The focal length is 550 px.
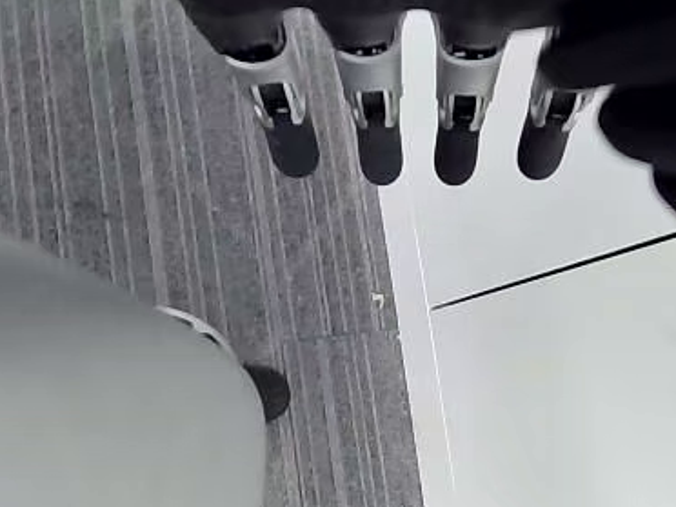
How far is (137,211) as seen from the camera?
2.294 ft

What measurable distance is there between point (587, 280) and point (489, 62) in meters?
0.29

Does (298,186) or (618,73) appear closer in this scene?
(618,73)

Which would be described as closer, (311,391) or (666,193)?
(666,193)

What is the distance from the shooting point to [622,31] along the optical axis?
0.06 m

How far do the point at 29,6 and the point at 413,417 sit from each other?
26.38 inches

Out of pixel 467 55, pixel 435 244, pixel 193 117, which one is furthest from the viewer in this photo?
pixel 193 117

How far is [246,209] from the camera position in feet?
2.38

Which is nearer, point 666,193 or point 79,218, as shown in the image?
point 666,193

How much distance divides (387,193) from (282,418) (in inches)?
12.49

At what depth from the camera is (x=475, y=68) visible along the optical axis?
13.0cm

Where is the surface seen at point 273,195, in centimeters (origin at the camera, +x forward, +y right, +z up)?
(73.6, -7.9, 7.7)

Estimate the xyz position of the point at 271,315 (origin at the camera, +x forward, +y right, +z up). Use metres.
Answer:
(0.721, -0.079, -0.076)

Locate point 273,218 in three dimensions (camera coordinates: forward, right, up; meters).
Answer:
(0.733, -0.079, 0.046)

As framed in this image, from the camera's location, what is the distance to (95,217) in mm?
690

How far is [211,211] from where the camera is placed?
2.355 ft

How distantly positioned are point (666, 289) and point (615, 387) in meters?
0.09

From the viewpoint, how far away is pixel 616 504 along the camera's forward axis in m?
0.36

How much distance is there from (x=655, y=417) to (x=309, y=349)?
45.5cm

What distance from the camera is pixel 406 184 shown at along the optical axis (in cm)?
68.8

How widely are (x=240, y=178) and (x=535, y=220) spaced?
0.42 meters

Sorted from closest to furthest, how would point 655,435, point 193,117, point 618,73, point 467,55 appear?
point 618,73 < point 467,55 < point 655,435 < point 193,117

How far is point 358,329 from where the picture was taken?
0.74m
